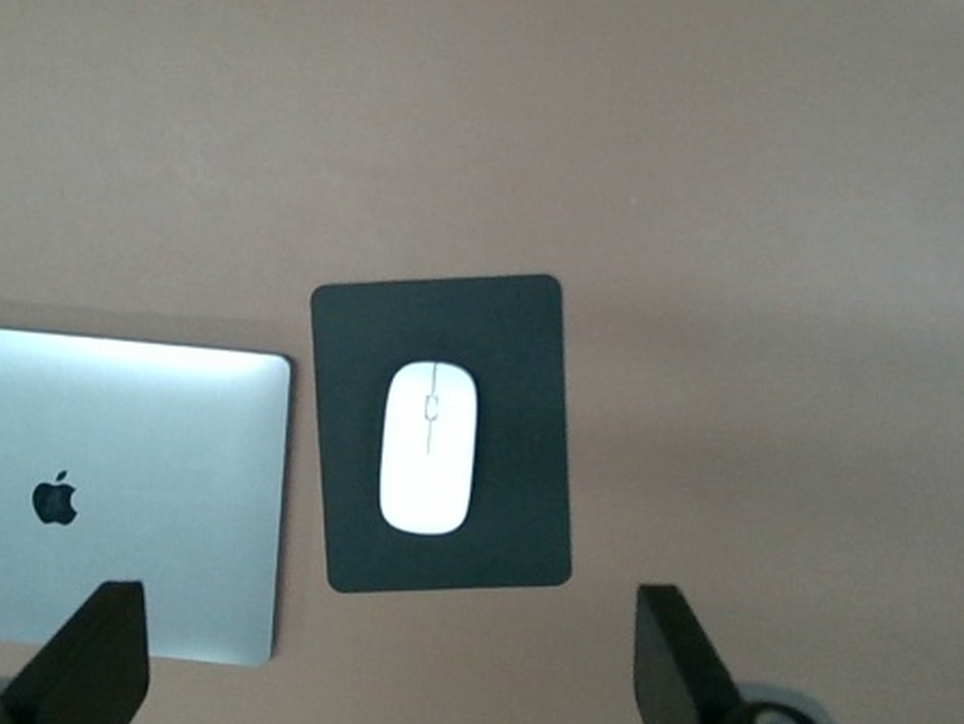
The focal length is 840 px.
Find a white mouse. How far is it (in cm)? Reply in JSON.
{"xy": [432, 398], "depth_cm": 53.7}
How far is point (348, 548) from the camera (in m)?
0.561
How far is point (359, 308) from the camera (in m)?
0.547
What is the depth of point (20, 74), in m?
0.538
